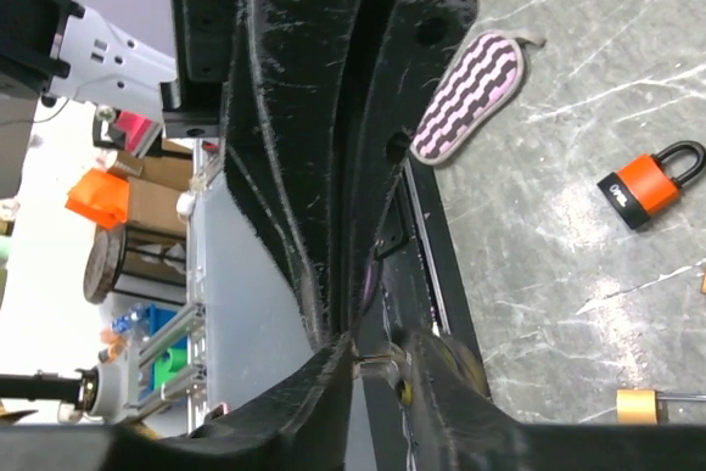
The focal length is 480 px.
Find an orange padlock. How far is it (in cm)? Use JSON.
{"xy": [639, 190], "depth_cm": 35.8}
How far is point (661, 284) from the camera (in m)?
0.355
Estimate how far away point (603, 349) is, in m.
0.376
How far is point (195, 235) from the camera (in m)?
0.985
